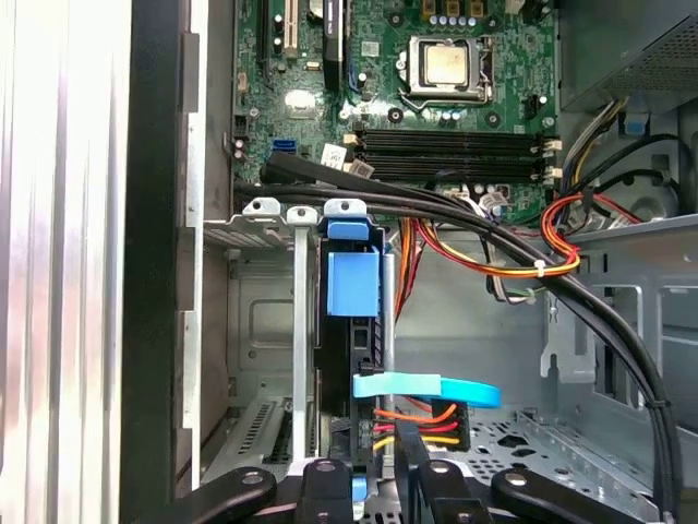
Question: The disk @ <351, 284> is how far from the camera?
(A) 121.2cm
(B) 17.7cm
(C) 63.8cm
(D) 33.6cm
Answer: B

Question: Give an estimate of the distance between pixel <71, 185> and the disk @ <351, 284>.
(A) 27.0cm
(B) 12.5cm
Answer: A

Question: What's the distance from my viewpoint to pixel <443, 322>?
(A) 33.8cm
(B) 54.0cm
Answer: A

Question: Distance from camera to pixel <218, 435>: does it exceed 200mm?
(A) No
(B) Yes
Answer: B

